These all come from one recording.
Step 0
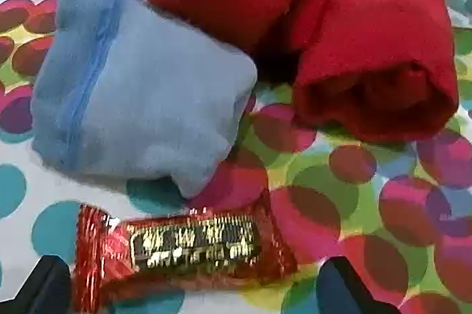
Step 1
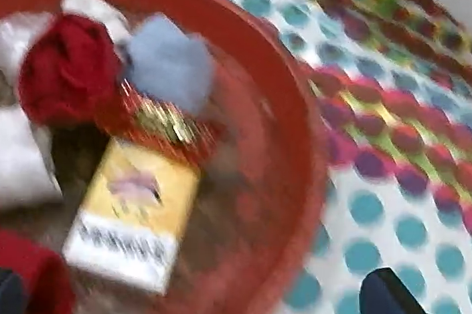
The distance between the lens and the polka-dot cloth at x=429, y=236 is 9.1 inches.
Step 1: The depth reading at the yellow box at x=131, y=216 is 7.8 inches.
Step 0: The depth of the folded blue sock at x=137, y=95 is 4.6 inches.
